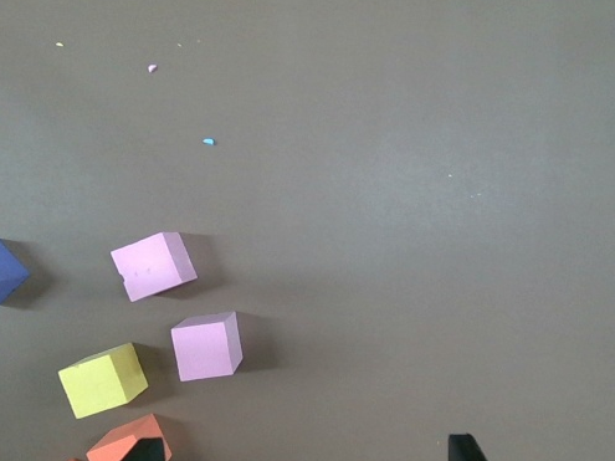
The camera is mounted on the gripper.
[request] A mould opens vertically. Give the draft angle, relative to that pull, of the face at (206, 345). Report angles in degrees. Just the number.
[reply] 90
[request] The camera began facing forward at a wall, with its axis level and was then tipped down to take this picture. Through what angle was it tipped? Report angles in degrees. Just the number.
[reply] 85
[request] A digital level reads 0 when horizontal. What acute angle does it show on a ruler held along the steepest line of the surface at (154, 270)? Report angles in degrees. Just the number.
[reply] 1
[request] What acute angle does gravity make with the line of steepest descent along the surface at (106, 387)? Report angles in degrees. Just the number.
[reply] 89
